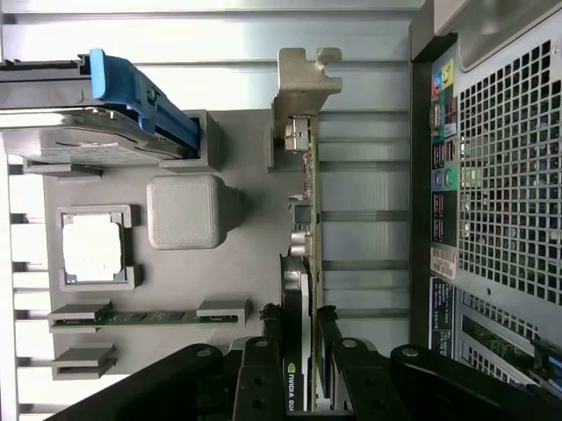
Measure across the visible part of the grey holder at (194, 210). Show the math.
True size ~ 2.8 cm
Edge pixels: (192, 174), (195, 248)
Size in the image = sqrt((195 - 192)**2 + (248 - 174)**2) = 74 px
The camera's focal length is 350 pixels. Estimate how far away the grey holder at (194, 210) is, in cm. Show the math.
Distance = focal length * true size / size in the image = 350 * 2.8 / 74 = 13.2 cm
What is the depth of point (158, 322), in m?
0.253
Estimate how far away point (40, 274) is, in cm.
28.4
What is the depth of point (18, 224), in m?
0.283
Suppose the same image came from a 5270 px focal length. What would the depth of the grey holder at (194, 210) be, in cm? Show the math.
Distance = focal length * true size / size in the image = 5270 * 2.8 / 74 = 199.4 cm
